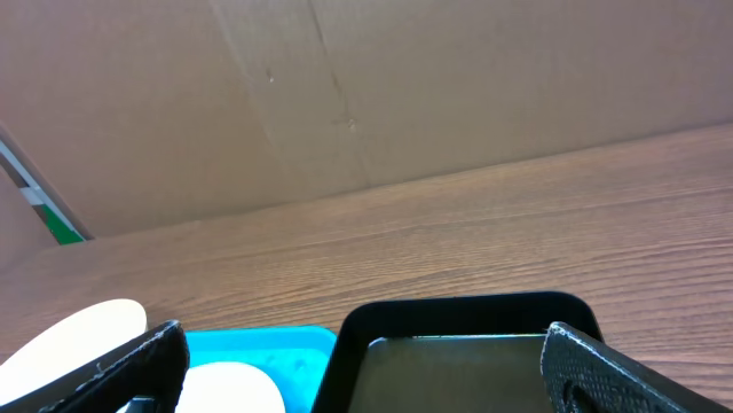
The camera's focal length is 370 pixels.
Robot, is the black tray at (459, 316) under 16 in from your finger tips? Yes.
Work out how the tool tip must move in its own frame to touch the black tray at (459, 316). 3.1 in to the right, 5.5 in down, 6.7 in forward.
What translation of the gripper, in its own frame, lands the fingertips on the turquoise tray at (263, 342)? 4.0 in to the left, 8.2 in down, 8.2 in forward.
